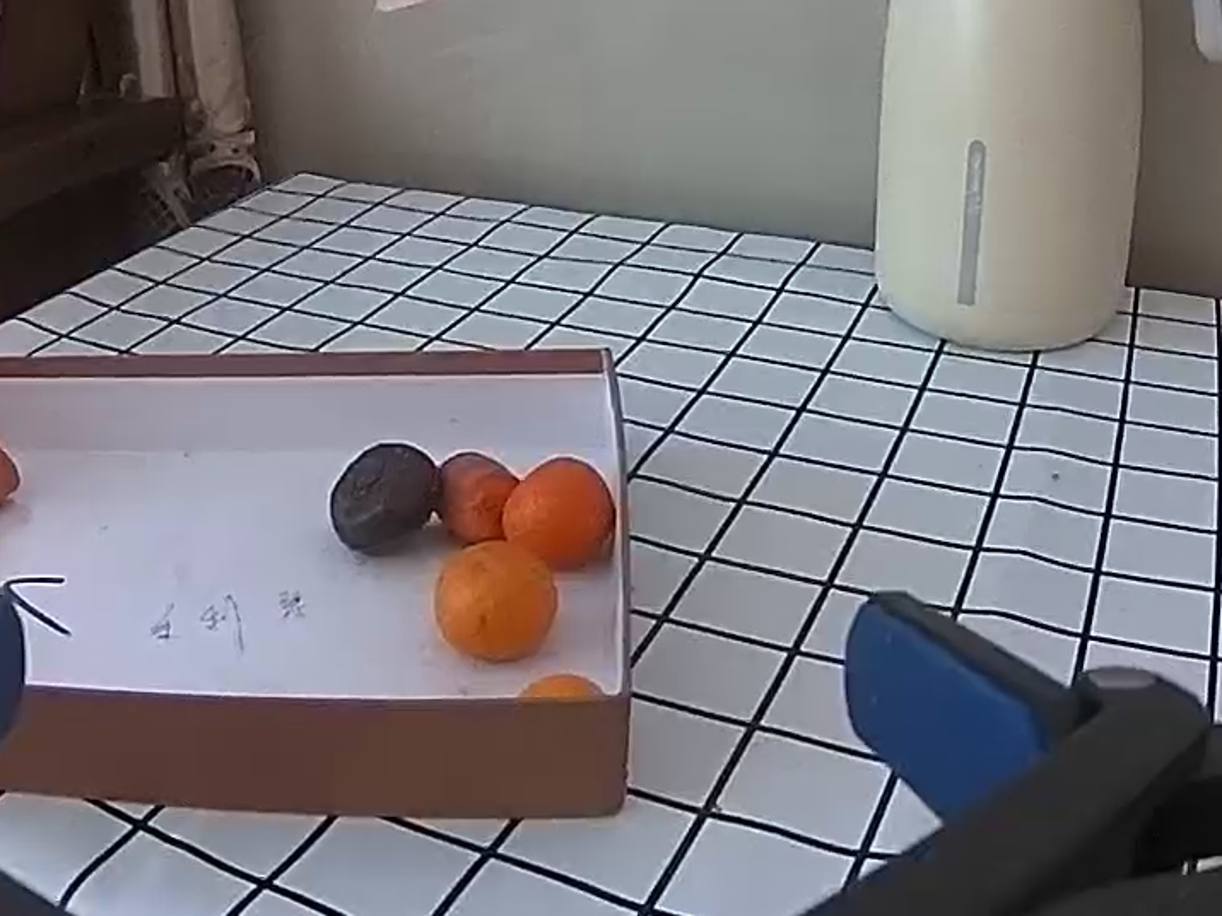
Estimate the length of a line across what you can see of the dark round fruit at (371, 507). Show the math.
Actual size ≈ 4.3 cm
Opposite edges: (340, 539), (425, 454)
Apparent size = √((425 - 340)² + (539 - 454)²) = 120 px
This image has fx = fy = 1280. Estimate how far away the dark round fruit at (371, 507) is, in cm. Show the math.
Distance = focal length · actual size / apparent size = 1280 · 4.3 / 120 = 45.9 cm
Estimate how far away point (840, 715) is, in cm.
36.1
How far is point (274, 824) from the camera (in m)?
0.34
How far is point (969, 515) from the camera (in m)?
0.45
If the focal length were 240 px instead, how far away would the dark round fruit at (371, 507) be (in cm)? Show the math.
Distance = focal length · actual size / apparent size = 240 · 4.3 / 120 = 8.6 cm
